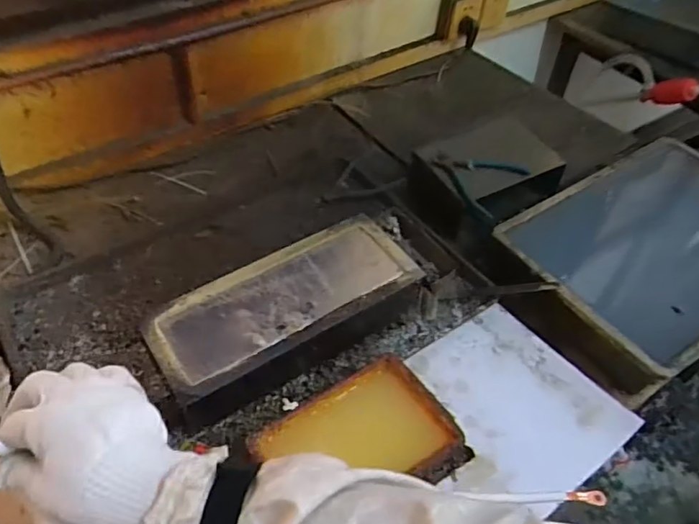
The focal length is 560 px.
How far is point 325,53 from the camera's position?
1.16 meters

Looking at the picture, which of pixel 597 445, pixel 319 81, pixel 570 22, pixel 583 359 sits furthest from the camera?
pixel 570 22

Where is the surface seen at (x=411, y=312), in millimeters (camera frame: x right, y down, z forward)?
(86, 71, 793)

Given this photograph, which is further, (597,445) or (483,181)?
(483,181)

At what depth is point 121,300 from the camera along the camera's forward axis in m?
0.80

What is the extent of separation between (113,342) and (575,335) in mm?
633

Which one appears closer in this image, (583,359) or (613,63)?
(583,359)

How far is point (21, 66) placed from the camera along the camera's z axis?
84.9 centimetres

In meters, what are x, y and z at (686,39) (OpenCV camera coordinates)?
(0.791, -0.522, 1.360)

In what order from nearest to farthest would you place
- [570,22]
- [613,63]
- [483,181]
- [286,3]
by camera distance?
[483,181]
[286,3]
[613,63]
[570,22]

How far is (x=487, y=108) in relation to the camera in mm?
1205

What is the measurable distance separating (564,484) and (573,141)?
82.7 cm

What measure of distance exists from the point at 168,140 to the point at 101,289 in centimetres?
36.9

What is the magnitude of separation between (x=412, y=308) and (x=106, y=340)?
0.42 meters

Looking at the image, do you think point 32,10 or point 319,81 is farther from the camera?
point 319,81

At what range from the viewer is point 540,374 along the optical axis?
761 mm

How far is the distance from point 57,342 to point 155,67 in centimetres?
49.7

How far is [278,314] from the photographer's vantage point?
2.236 feet

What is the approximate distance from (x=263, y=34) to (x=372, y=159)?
0.32 meters

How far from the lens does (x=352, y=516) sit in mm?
312

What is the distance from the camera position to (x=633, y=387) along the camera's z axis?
30.13 inches

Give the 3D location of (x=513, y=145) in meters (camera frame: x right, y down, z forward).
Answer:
(0.268, -0.190, 0.933)

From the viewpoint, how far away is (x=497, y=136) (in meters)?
0.95
